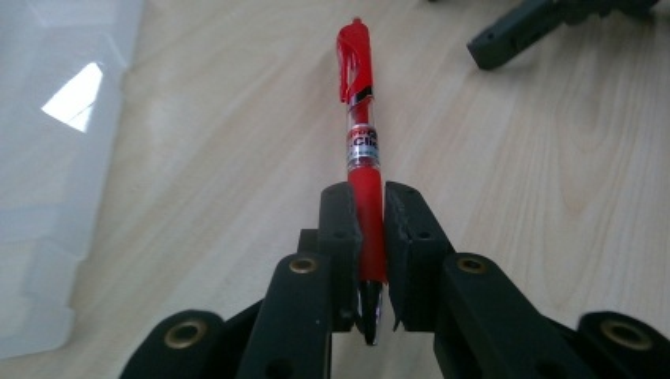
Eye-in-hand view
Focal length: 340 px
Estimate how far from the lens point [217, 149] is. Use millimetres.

Roughly 155 millimetres from the viewpoint.

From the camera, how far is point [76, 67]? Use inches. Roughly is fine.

Approximately 7 inches.

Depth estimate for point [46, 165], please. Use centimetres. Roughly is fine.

I'd say 15 centimetres.

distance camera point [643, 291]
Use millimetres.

Somewhere near 128 millimetres.

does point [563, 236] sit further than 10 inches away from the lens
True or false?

False.

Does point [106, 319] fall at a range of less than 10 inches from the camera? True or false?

True.

